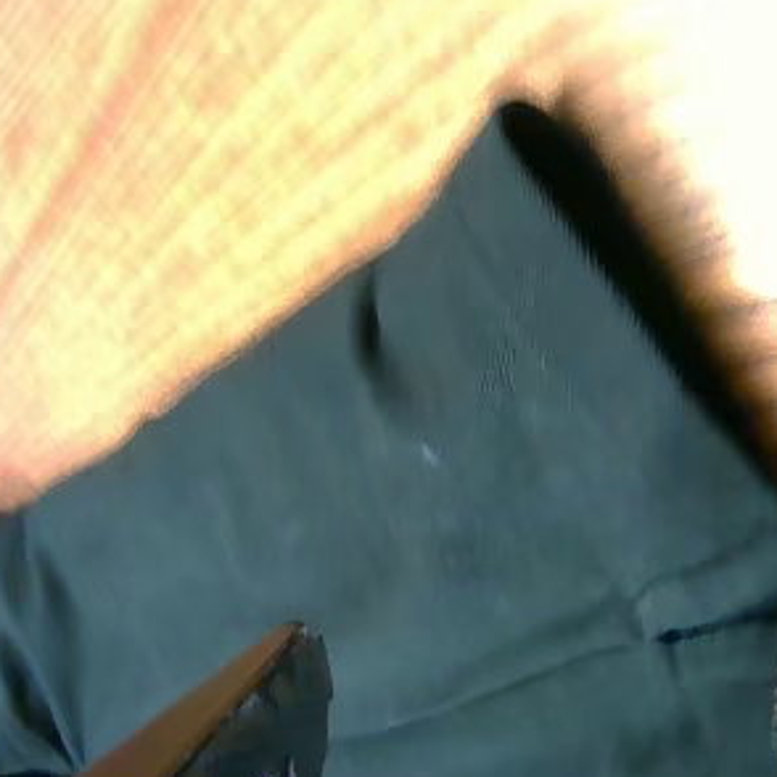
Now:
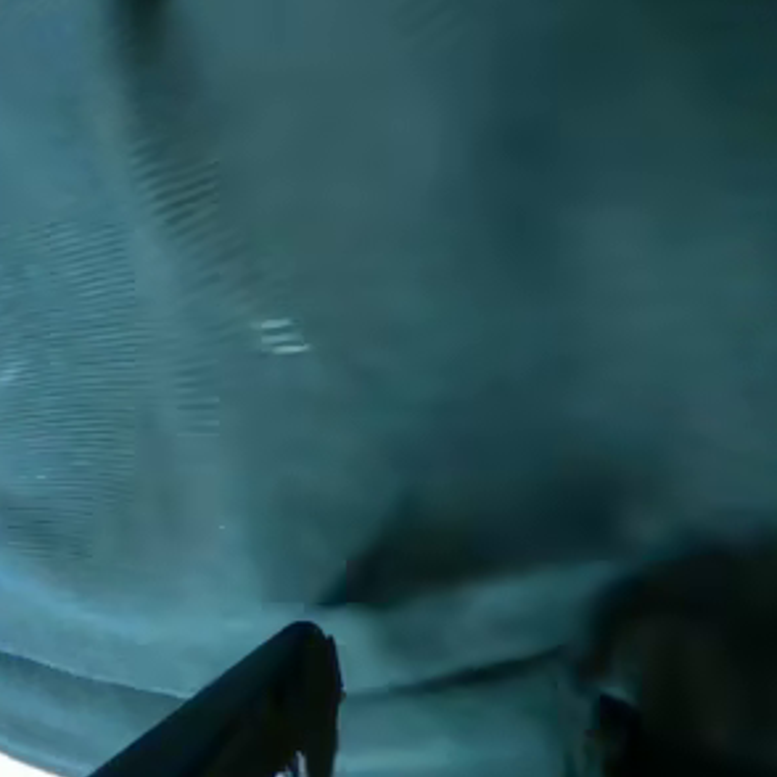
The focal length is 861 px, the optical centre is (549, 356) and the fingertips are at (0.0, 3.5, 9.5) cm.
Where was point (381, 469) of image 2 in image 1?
[472, 516]
